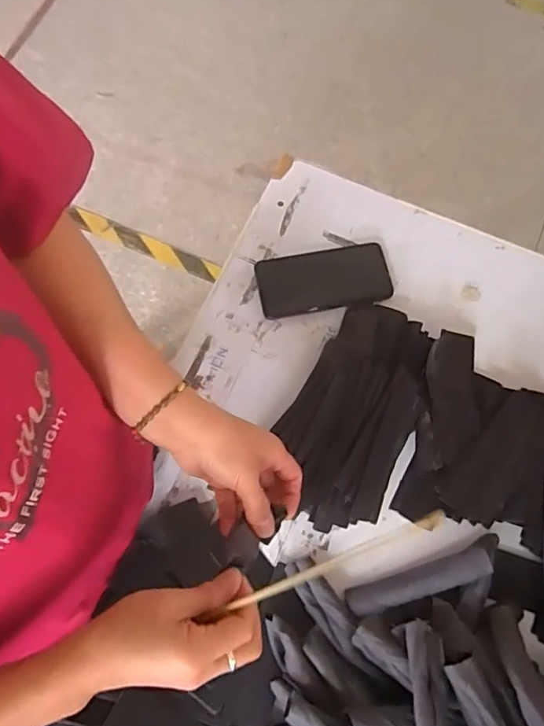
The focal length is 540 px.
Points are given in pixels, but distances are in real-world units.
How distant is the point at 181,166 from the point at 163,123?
18.7 centimetres

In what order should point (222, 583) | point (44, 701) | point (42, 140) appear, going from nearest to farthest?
1. point (42, 140)
2. point (44, 701)
3. point (222, 583)

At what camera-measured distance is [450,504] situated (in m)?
0.59

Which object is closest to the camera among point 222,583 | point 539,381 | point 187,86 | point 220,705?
point 222,583

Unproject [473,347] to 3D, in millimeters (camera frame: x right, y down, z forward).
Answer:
(244, -19, 646)

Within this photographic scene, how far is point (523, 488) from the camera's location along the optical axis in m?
0.58

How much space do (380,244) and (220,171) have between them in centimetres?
110.8

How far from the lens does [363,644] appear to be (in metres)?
0.53

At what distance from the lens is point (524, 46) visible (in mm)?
1782

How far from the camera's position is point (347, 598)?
22.25 inches

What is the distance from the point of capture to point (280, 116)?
174.6 centimetres

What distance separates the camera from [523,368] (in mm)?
648

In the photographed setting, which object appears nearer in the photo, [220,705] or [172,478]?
[220,705]

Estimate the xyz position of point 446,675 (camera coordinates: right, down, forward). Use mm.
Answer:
(157, 282, 479)

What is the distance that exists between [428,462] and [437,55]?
5.822ft

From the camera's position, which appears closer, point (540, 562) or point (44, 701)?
point (44, 701)

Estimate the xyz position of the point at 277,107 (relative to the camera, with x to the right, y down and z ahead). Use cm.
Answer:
(1.7, -82.4, 174.4)

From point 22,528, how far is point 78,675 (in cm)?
11.6

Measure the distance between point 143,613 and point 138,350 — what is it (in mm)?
194

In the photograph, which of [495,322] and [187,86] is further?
[187,86]

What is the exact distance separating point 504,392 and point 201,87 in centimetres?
156.1

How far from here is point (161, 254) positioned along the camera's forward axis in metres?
1.58

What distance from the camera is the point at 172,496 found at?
2.020ft
